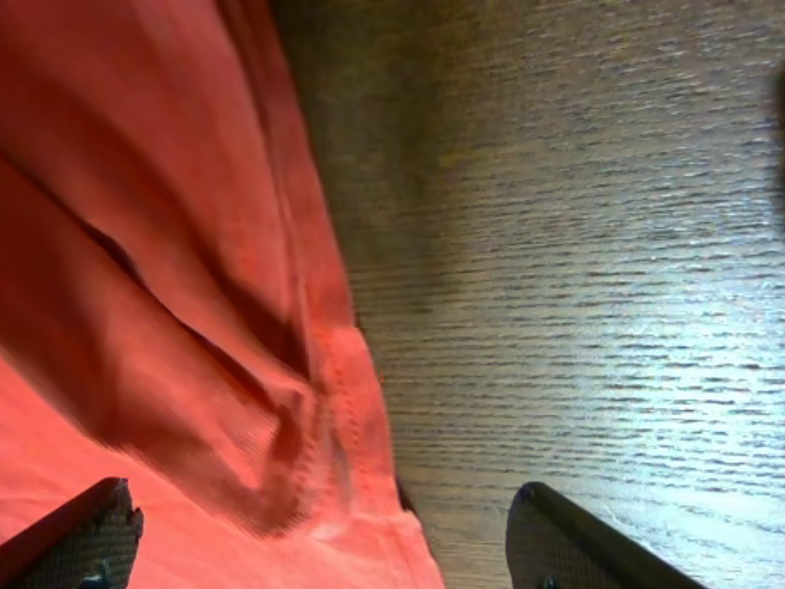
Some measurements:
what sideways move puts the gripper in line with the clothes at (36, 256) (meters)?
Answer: 0.068 m left, roughly.
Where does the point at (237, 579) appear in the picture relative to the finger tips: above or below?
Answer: The point at (237, 579) appears below the finger tips in the picture.
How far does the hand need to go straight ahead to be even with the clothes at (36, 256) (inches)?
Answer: That'd be 2.0 in.
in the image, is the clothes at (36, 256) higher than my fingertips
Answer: Yes.
